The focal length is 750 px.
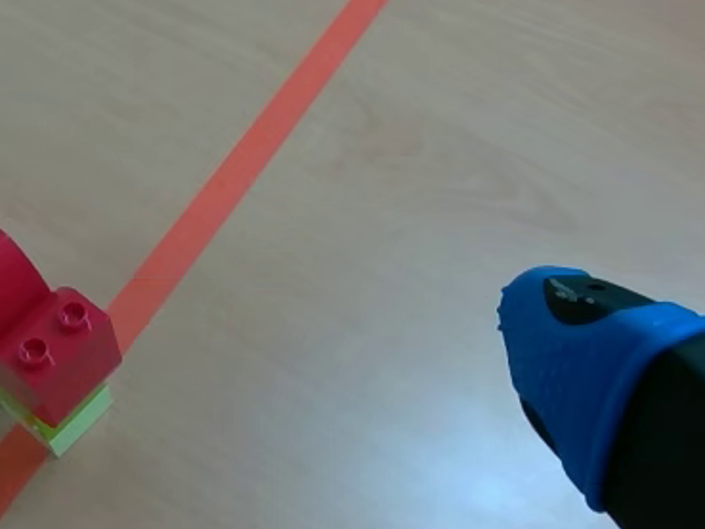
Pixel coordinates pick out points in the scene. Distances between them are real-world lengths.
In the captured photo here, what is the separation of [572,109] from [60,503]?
34.4 cm

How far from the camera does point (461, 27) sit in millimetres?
468

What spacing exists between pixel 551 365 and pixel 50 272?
0.29 metres

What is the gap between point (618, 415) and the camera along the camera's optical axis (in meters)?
0.09

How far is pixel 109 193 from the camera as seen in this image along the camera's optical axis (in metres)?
0.37

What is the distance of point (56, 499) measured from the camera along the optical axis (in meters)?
0.29

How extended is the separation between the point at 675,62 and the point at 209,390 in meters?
0.35

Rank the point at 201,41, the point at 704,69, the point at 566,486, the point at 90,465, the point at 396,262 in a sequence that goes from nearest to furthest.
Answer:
1. the point at 90,465
2. the point at 566,486
3. the point at 396,262
4. the point at 201,41
5. the point at 704,69

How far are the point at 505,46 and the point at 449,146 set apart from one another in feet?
0.30

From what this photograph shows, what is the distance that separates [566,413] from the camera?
0.10m

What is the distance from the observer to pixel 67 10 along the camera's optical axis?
42.6 centimetres

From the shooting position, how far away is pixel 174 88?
40.7 cm

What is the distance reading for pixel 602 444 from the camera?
9.6cm

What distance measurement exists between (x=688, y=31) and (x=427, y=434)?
0.33 m

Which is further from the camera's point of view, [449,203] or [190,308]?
[449,203]

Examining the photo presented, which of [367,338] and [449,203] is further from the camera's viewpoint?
[449,203]

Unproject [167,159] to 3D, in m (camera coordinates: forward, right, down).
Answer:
(0.383, -0.097, -0.055)

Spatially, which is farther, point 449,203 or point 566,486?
point 449,203

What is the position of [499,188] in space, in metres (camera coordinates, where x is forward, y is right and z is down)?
(0.408, 0.077, -0.040)

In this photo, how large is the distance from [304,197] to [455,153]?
0.293 feet

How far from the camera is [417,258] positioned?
377 mm

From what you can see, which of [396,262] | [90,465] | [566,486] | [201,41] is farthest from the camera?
[201,41]

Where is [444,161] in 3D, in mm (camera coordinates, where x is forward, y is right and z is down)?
(412, 48, -55)
